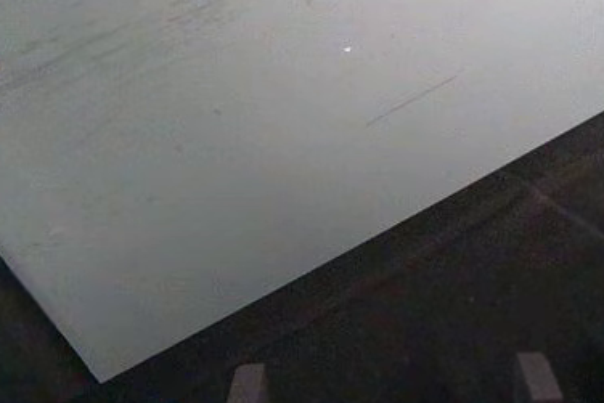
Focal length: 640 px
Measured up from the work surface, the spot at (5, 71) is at 114 millimeters.
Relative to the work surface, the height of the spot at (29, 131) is 54 millimeters.
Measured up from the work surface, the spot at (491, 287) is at 0 millimeters.
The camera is 291 millimeters above the work surface.
